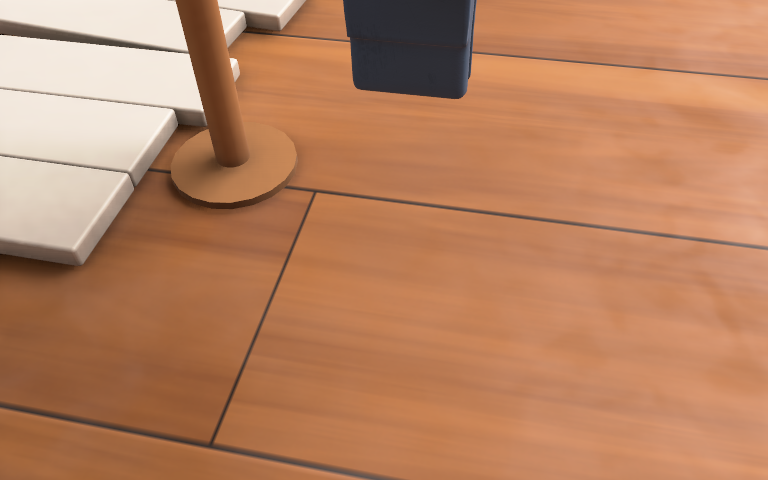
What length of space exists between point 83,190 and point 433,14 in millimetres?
186

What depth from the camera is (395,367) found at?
0.844 feet

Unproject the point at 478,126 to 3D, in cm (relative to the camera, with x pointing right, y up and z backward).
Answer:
(4.8, 5.7, -35.5)

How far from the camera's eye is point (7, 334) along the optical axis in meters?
0.272

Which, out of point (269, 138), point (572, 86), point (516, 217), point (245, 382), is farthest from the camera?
point (572, 86)

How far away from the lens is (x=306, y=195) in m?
0.323

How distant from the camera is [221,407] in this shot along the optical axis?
0.813ft

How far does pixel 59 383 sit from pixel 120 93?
16.9 cm

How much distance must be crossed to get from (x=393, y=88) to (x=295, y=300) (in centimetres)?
9.5

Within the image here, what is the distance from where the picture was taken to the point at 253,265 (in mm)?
294

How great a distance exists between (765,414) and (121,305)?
24.1 centimetres

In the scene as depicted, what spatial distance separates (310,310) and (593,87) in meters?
0.204

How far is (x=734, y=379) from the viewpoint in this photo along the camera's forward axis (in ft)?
0.821

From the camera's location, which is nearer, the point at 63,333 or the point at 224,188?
the point at 63,333

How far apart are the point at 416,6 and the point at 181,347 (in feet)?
0.495

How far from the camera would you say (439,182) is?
327 mm

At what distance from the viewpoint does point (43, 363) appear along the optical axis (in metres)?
0.263

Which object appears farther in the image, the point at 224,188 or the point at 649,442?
the point at 224,188

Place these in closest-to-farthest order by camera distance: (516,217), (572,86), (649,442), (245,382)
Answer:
(649,442) < (245,382) < (516,217) < (572,86)

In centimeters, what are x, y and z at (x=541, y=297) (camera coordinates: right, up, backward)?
(6.2, -2.3, -27.8)

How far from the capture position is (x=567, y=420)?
24.1 cm

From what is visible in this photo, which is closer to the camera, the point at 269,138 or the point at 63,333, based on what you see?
the point at 63,333

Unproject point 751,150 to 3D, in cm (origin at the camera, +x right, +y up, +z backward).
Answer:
(17.6, 4.3, -33.7)
